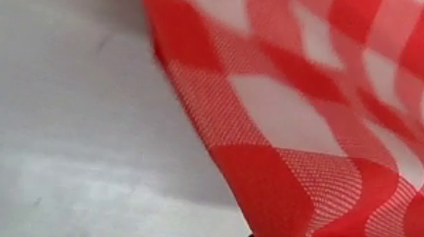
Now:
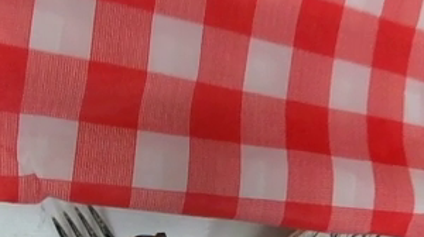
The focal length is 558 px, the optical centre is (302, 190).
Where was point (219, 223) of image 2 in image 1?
out of view
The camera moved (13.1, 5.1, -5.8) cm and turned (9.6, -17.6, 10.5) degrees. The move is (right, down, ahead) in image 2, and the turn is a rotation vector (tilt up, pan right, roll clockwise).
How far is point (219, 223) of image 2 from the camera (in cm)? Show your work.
Same point in image 1: out of view, so can't triangulate
Estimated depth ≈ 35.5 cm
